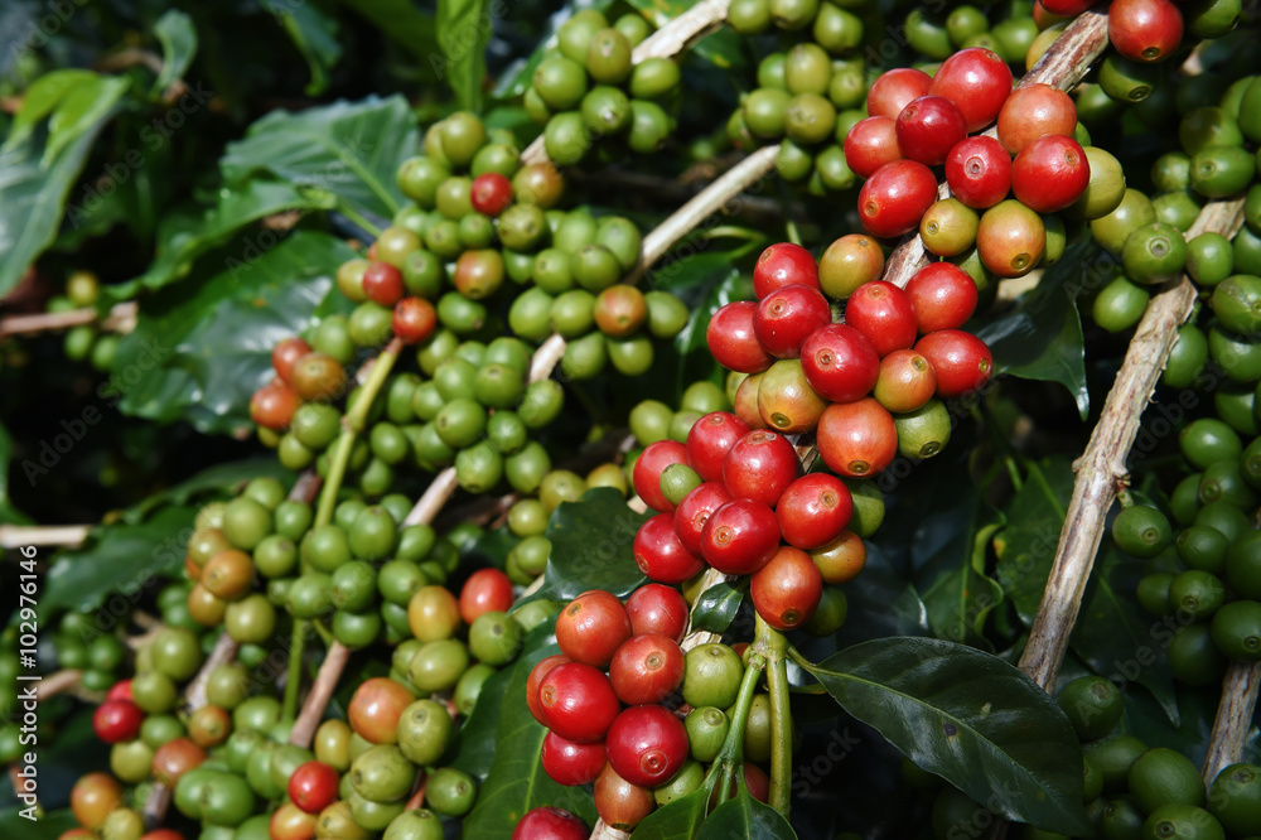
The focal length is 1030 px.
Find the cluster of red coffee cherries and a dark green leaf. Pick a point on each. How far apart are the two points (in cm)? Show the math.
Cluster of red coffee cherries: pixel (614, 698), depth: about 18.8 cm
Dark green leaf: pixel (966, 724), depth: about 18.5 cm
Gap across the image: about 6.3 cm
Depth gap = 18.8 - 18.5 = 0.3 cm
Total distance = sqrt(gap across the image^2 + depth gap^2) = sqrt(6.3^2 + 0.3^2) = 6.3 cm
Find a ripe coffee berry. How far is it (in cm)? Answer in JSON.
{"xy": [647, 746], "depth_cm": 17.7}
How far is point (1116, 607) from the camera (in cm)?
24.1
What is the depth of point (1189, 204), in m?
0.240
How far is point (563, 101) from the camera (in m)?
0.280
